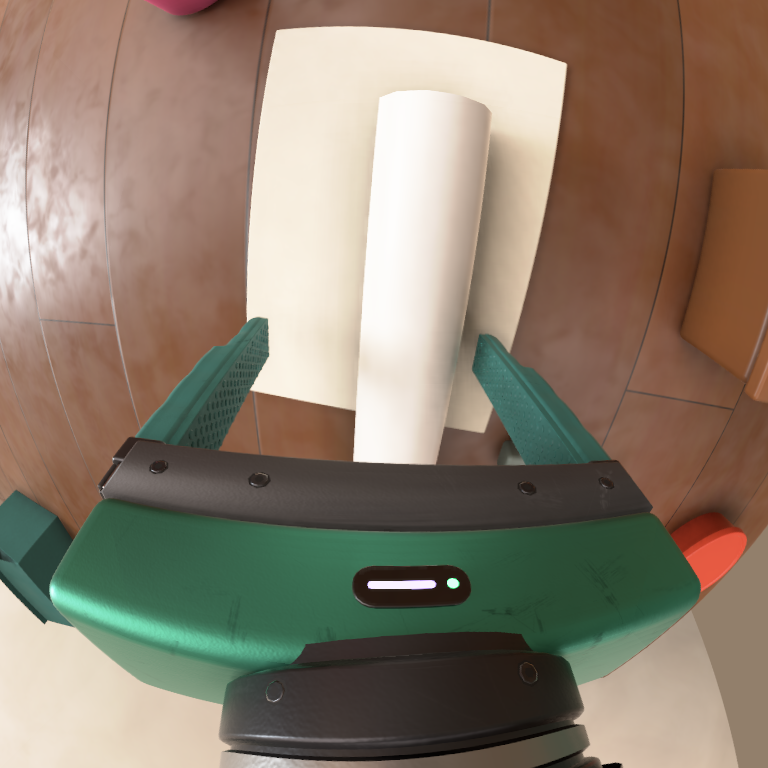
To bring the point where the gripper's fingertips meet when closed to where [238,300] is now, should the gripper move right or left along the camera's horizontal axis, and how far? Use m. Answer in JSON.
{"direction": "left", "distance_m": 0.095}

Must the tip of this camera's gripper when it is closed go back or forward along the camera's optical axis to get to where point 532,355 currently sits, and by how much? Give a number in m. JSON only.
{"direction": "forward", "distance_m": 0.022}

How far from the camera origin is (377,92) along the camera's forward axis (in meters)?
0.163

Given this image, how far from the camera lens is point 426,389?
0.610 ft

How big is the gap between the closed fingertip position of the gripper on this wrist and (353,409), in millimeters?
69

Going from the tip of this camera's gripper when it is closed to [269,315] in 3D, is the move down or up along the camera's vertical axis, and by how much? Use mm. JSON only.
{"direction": "up", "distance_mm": 23}

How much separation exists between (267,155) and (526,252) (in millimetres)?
169

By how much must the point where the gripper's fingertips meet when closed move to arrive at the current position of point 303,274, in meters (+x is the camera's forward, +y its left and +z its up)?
(0.012, 0.045, 0.046)

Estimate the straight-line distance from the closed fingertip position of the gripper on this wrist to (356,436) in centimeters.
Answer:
5.8

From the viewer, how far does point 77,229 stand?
8.56 inches

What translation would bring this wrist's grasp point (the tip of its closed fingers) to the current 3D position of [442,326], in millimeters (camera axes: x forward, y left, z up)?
(-35, -34, 5)

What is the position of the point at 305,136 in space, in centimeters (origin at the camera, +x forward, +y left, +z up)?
(17.9, 4.7, 14.7)

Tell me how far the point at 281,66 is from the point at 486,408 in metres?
0.267

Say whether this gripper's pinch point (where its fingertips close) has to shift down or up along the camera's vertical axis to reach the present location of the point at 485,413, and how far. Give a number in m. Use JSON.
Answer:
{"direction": "down", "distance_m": 0.044}

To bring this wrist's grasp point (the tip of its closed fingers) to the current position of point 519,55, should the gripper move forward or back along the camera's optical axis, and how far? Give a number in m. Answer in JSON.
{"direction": "back", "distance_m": 0.067}

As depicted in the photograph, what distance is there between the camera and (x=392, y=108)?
0.419 feet

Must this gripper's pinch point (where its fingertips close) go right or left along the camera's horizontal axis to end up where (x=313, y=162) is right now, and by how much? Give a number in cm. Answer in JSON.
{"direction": "left", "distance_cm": 3.6}

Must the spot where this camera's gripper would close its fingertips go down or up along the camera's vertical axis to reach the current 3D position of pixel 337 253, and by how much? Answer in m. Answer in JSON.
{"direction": "up", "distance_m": 0.056}

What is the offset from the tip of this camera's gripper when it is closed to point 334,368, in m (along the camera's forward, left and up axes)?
(0.040, 0.028, -0.012)

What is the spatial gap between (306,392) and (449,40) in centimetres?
25.4
